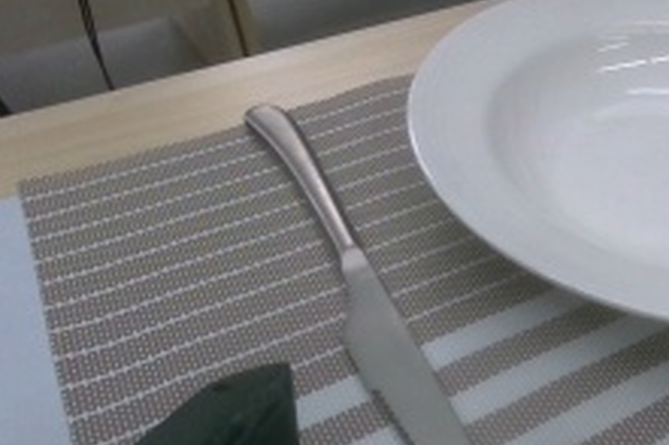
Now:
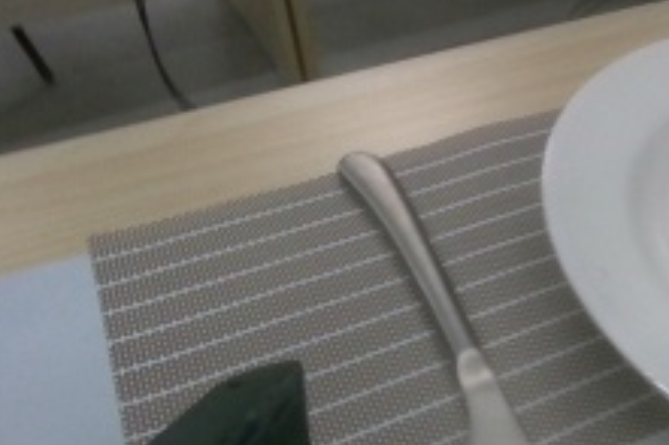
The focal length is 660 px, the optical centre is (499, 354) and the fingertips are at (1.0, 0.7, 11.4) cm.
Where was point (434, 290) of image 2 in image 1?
[326, 208]
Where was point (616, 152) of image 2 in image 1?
[474, 84]
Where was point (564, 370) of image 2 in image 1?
[437, 264]
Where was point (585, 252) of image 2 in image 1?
[450, 169]
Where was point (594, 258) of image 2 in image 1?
[459, 174]
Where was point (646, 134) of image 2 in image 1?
[501, 71]
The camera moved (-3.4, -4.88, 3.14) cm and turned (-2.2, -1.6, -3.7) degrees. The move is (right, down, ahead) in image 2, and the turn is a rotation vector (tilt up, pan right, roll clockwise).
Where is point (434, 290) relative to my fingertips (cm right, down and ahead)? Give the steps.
Match in image 1: (326, 208)
Lens distortion: small
Corrected for the turn = (326, 208) rotated by (2.2, 1.6, 3.7) degrees = (355, 172)
Parallax in y = 172 - 290 = -118 px
Pixels from centre = 172 - 354 = -182 px
Depth = (focal length * move down - pixels from centre * move ahead) / parallax = (660 * (-4.88) - (-182) * 3.14) / (-118) = (-3220.8 - (-571.48)) / (-118) = -2649.32 / (-118) = 22.5 cm
Right of the camera = (x - centre x) * depth / focal length = (434 - 499) * 22.5 / 660 = -2.2 cm
Down from the camera = (y - centre y) * depth / focal length = (290 - 354) * 22.5 / 660 = -2.2 cm
From the fingertips = (right, down, depth) - fingertips = (-2.2, -2.2, 22.5) - (1.0, 0.7, 11.4) = (-3.2, -2.9, 11.1) cm
Between the fingers? no
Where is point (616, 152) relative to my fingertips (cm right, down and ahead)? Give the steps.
Match in image 1: (474, 84)
Lens distortion: small
Corrected for the turn = (474, 84) rotated by (2.2, 1.6, 3.7) degrees = (511, 54)
Parallax in x = 511 - 616 = -105 px
Pixels from centre = 511 - 499 = 12 px
Depth = (focal length * move right - pixels from centre * move ahead) / parallax = (660 * (-3.4) - 12 * 3.14) / (-105) = (-2244 - 37.68) / (-105) = -2281.68 / (-105) = 21.7 cm
Right of the camera = (x - centre x) * depth / focal length = (616 - 499) * 21.7 / 660 = 3.8 cm
Down from the camera = (y - centre y) * depth / focal length = (152 - 354) * 21.7 / 660 = -6.6 cm
From the fingertips = (right, down, depth) - fingertips = (3.8, -6.6, 21.7) - (1.0, 0.7, 11.4) = (2.8, -7.3, 10.3) cm
Between the fingers? no
